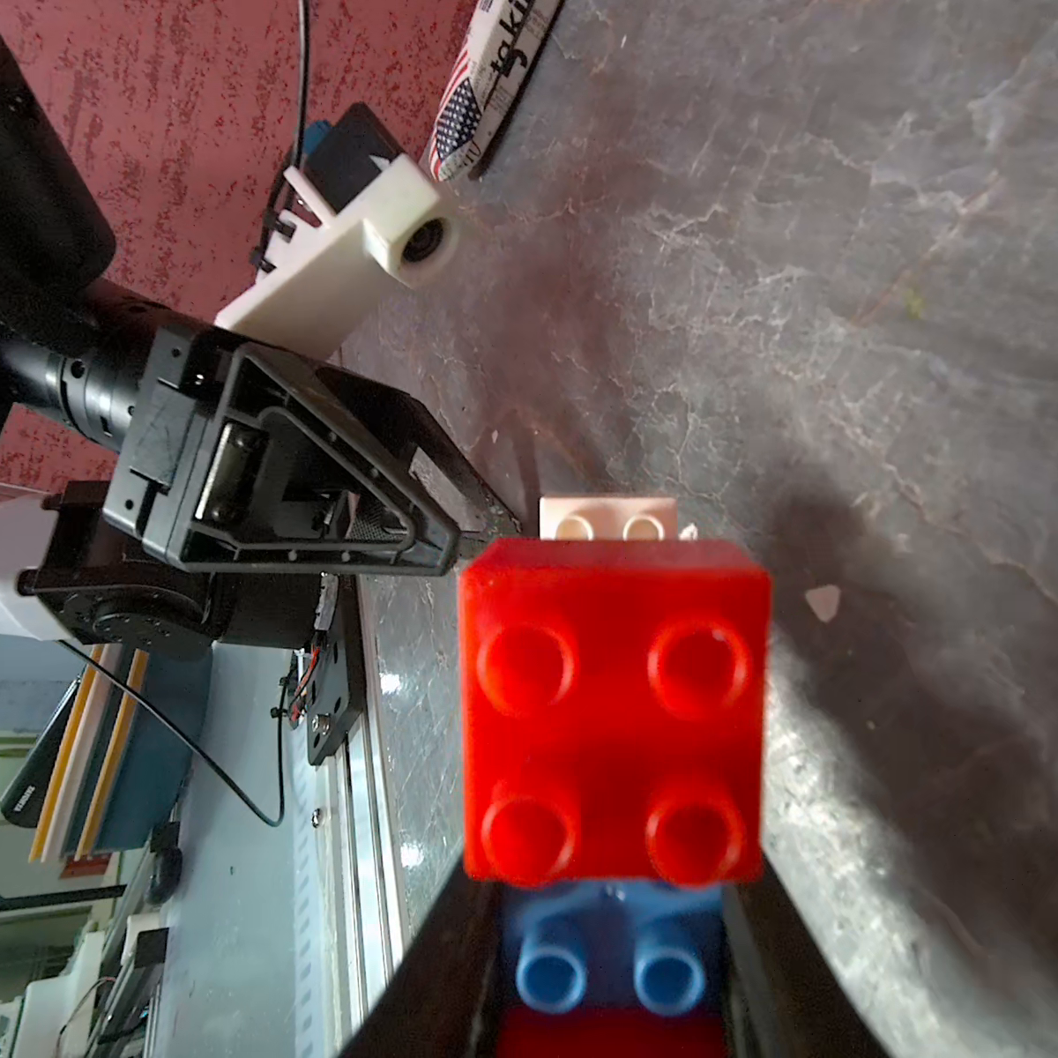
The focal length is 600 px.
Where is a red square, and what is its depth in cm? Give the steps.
Location: (610, 637)
Edges: (464, 713), (763, 713)
Size in pixels = 763 - 464 = 299 px
Real size ≈ 3.1 cm
Distance from the camera = focal length × real size / size in pixels = 600 × 3.1 / 299 = 6.2 cm
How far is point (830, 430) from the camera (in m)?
0.153
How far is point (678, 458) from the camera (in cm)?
19.4
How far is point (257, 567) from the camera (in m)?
0.180
